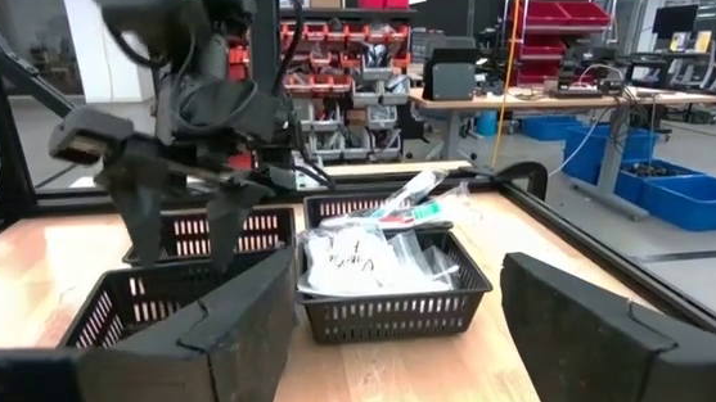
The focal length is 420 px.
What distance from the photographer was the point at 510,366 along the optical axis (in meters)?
0.323

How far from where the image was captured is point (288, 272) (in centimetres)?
9.3

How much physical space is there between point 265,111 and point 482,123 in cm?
411.6

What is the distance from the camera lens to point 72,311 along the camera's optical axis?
385 millimetres

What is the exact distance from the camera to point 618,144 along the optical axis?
105.66 inches

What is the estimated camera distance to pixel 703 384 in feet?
0.164

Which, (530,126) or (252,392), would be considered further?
(530,126)

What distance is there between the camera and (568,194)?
301.0cm

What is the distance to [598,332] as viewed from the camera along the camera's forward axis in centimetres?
6.8

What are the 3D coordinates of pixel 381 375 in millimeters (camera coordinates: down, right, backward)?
(133, 17, -315)

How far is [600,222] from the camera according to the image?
2.557 m

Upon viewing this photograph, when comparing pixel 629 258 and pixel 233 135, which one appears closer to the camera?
pixel 233 135

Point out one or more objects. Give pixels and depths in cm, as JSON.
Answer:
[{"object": "tray", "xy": [379, 301], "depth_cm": 32.3}]

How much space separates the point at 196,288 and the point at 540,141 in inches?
165.08

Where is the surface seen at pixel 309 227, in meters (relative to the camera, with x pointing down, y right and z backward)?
(0.031, -0.056, -0.477)

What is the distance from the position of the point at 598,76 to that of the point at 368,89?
1.650 m

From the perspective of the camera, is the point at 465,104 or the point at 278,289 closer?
the point at 278,289

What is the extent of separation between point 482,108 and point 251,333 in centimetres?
226.8
